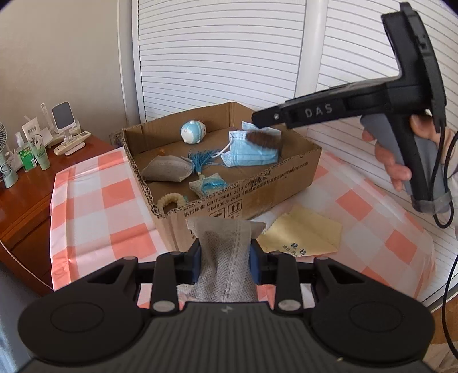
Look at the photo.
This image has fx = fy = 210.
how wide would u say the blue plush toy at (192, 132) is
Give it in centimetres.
5.0 centimetres
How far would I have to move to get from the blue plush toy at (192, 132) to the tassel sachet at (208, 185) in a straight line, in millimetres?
147 millimetres
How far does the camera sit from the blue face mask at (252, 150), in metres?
0.347 metres
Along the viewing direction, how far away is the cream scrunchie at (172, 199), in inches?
11.0 inches
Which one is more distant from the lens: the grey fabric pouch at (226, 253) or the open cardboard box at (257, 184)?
the open cardboard box
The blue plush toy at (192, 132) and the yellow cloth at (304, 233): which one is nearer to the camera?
the yellow cloth
